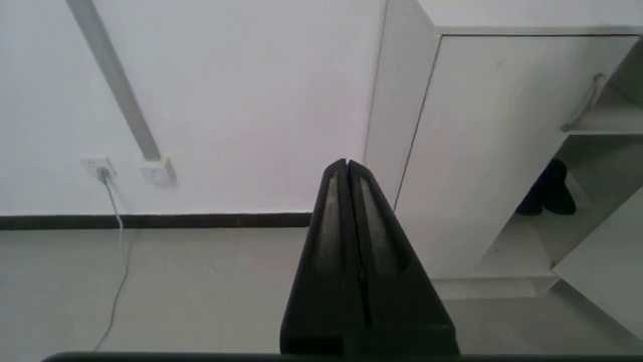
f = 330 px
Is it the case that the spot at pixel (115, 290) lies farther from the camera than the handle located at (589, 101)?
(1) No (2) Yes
2
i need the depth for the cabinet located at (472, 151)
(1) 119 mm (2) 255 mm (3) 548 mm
3
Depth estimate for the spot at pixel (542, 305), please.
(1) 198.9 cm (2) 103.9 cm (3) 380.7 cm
2
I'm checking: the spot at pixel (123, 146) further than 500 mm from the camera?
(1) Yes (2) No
1
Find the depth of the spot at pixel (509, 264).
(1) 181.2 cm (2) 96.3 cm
2
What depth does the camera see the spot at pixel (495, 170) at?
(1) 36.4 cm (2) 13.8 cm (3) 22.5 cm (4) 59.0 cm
4
